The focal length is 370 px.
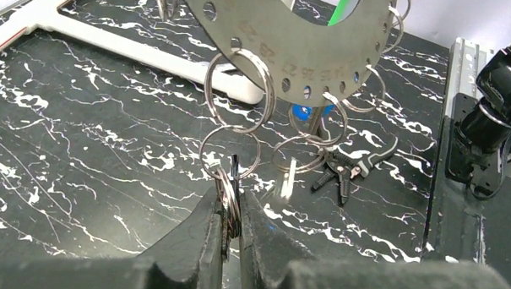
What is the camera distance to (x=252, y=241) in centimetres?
8.8

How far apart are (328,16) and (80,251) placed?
0.620 metres

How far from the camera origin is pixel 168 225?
0.394 m

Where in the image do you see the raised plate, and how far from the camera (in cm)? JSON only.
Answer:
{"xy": [282, 39], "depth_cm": 10.7}

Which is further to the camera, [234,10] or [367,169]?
[367,169]

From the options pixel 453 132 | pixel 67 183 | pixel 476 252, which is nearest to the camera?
pixel 67 183

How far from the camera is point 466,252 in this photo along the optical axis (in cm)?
44.8

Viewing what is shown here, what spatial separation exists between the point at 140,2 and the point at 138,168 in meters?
0.373

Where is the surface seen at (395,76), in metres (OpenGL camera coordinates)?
(0.245, 0.119, -0.653)

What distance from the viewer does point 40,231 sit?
0.360 meters

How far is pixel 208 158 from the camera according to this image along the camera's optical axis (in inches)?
18.12

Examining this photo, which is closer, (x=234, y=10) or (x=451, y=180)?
(x=234, y=10)

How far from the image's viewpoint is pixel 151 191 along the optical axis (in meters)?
0.415

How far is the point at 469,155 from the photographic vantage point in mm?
543

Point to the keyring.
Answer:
(226, 181)

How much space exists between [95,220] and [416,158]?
433 mm

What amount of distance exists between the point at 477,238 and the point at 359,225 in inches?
6.11

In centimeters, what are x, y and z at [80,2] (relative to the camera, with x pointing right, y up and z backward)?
(-30.7, 25.0, -62.6)

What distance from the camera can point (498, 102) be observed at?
1.606 feet
